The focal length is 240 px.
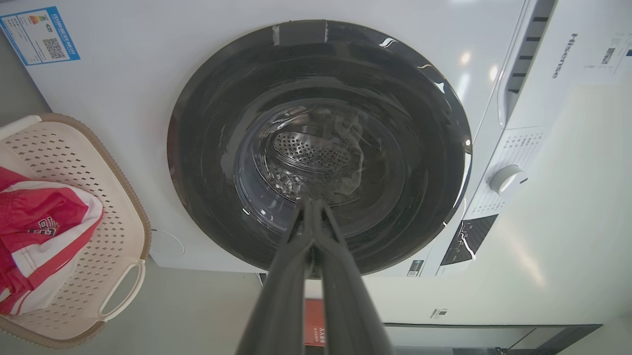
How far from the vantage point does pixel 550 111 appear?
1.094ft

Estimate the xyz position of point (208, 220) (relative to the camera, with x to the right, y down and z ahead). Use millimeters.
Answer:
(-198, 95, 446)

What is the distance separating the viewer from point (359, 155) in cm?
43.5

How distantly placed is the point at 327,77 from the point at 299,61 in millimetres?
41

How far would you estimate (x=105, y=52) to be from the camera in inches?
12.19

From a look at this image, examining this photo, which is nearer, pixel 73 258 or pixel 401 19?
pixel 401 19

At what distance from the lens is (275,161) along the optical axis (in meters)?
0.450

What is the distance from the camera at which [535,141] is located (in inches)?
14.27

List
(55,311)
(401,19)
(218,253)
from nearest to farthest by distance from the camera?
(401,19)
(55,311)
(218,253)

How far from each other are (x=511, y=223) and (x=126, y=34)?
0.780 m

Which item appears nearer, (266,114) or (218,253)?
(266,114)

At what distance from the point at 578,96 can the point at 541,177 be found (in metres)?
0.168

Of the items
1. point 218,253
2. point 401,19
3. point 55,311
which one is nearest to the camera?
point 401,19

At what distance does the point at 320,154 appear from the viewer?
1.463ft

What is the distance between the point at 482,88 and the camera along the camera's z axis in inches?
12.39

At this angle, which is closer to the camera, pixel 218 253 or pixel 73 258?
pixel 73 258

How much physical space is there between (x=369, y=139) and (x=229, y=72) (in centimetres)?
23.1

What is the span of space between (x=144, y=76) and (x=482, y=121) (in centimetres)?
48.4

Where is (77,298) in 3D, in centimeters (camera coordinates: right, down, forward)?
(-38.0, 20.8, 36.2)

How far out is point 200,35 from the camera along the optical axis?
0.949 feet

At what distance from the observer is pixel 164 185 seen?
0.449 meters

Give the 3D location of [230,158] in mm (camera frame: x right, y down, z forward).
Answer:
(-136, -18, 392)

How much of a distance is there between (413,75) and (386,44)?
0.051 m
